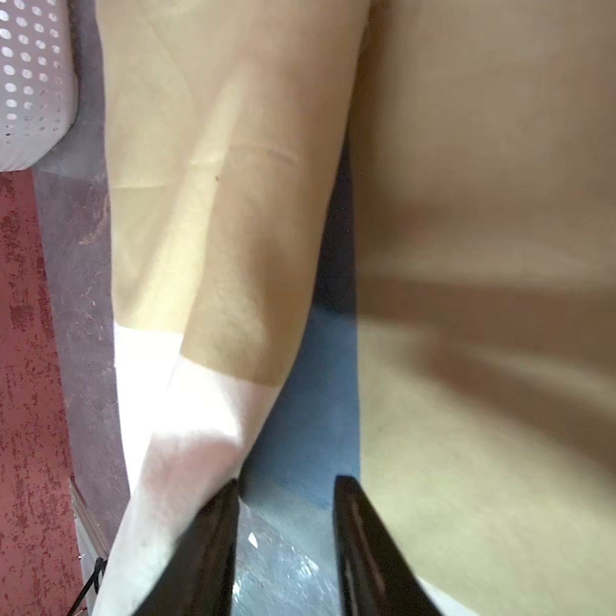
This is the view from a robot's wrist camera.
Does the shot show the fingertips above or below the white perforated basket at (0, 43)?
Below.

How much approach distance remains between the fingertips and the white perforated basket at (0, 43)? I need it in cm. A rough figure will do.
27cm.

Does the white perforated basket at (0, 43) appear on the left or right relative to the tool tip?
Left.

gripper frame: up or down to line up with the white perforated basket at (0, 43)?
Up.

